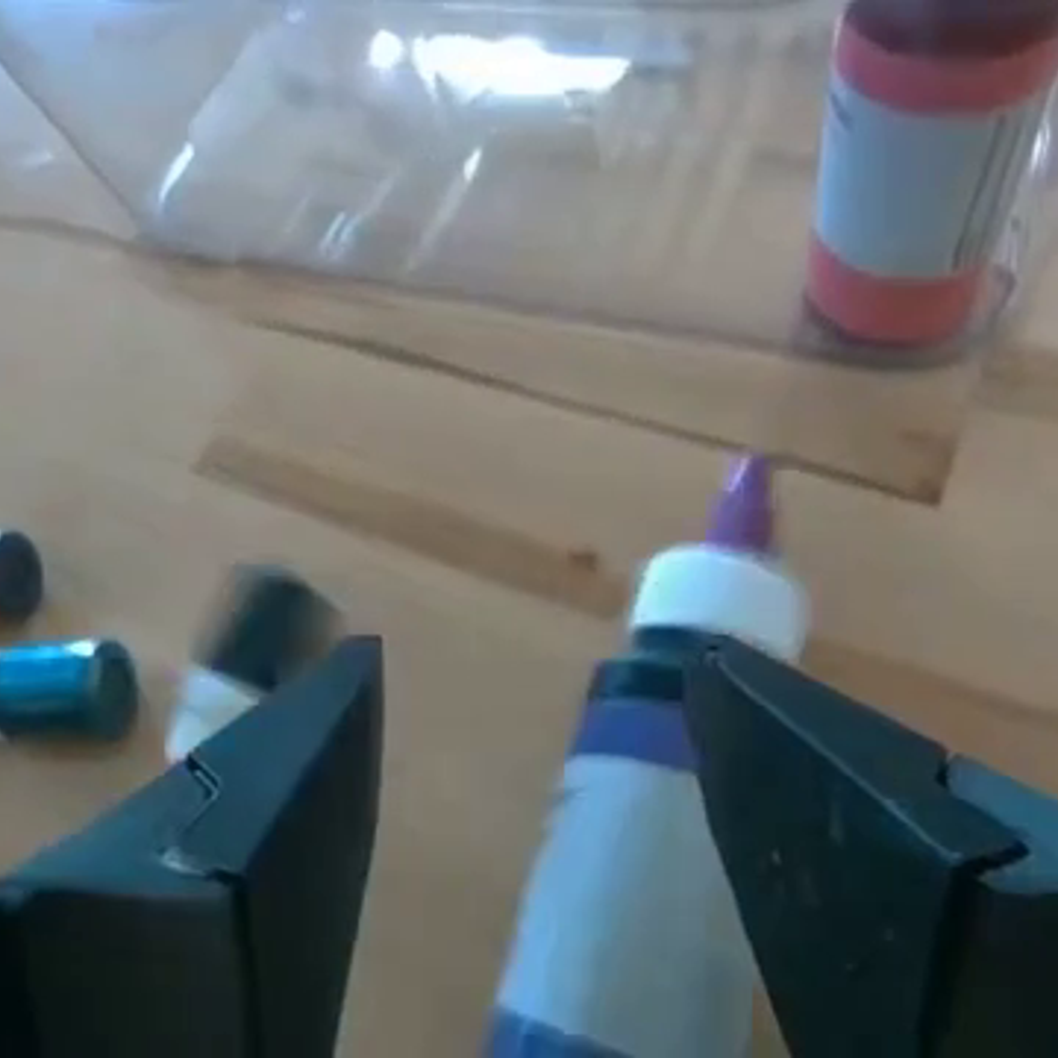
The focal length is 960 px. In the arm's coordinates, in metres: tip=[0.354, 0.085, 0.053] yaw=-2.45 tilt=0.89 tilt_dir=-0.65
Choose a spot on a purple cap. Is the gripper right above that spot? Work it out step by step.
Purple cap: at (742, 515)
Spot straight below the gripper: (611, 779)
Offset right in the picture ≈ 0.025 m
Offset up in the picture ≈ 0.053 m
Picture right, in the arm's axes = (cos(yaw), sin(yaw)) = (cos(-2.45), sin(-2.45)) = (-0.770, -0.638)
Picture up, in the arm's axes = (-sin(yaw), cos(yaw)) = (0.638, -0.770)
Move = offset right · picture right + offset up · picture up = 0.025 · (-0.770, -0.638) + 0.053 · (0.638, -0.770) = (0.015, -0.057) m
New position = tip + move = (0.354, 0.085) + (0.015, -0.057) = (0.369, 0.028) m
Distance to move = √(0.015² + (-0.057)²) = 0.059 m
Lined up (within 0.02 m)? 0.059 ≥ 0.02, so no
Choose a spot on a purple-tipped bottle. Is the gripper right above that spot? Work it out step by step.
Purple-tipped bottle: at (630, 974)
Spot straight below the gripper: (611, 779)
Offset right in the picture ≈ 0.001 m
Offset up in the picture ≈ -0.027 m
Picture right, in the arm's axes = (cos(yaw), sin(yaw)) = (cos(-2.45), sin(-2.45)) = (-0.770, -0.638)
Picture up, in the arm's axes = (-sin(yaw), cos(yaw)) = (0.638, -0.770)
Move = offset right · picture right + offset up · picture up = 0.001 · (-0.770, -0.638) + (-0.027) · (0.638, -0.770) = (-0.018, 0.020) m
New position = tip + move = (0.354, 0.085) + (-0.018, 0.020) = (0.336, 0.105) m
Distance to move = √((-0.018)² + 0.020²) = 0.027 m
Lined up (within 0.02 m)? 0.027 ≥ 0.02, so no
